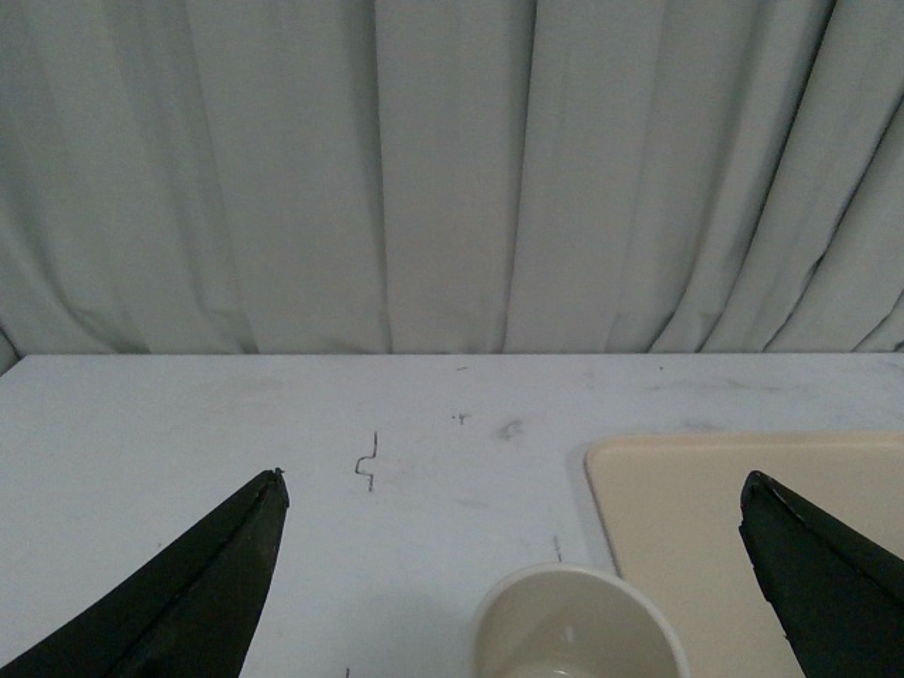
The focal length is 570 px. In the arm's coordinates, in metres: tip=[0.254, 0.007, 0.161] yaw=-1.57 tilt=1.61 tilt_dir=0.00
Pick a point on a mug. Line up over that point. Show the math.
Mug: pixel (557, 620)
Spot straight below the gripper: below the picture
Gap right in the picture ≈ 0.053 m
Gap up in the picture ≈ 0.117 m
Picture right, in the arm's axes = (cos(yaw), sin(yaw)) = (cos(-1.57), sin(-1.57)) = (0.001, -1.000)
Picture up, in the arm's axes = (-sin(yaw), cos(yaw)) = (1.000, 0.001)
Move = gap right × picture right + gap up × picture up = 0.053 × (0.001, -1.000) + 0.117 × (1.000, 0.001) = (0.117, -0.053) m
Goal = tip + move = (0.254, 0.007) + (0.117, -0.053) = (0.371, -0.046) m
Length of the move = √(0.117² + (-0.053)²) = 0.128 m
Already lined up (within 0.02 m)? 0.128 ≥ 0.02, so no
